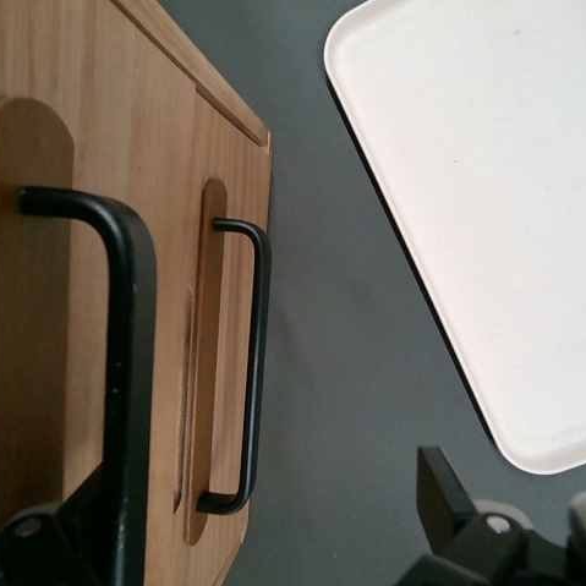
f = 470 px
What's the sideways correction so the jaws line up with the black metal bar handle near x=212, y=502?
Best guess: 43 mm left.
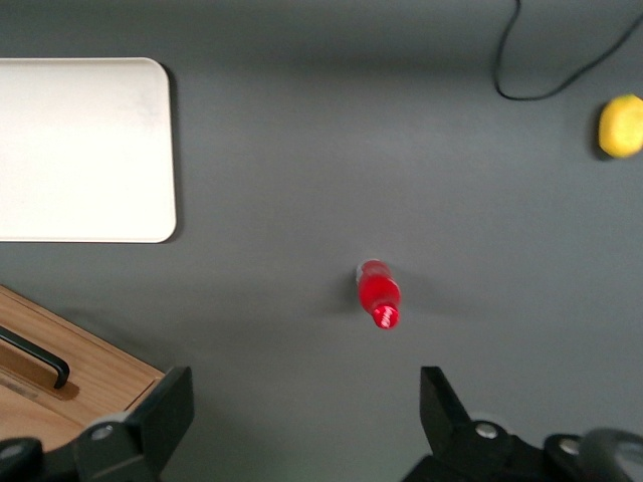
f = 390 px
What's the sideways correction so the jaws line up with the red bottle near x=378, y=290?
Best guess: 69 mm right.
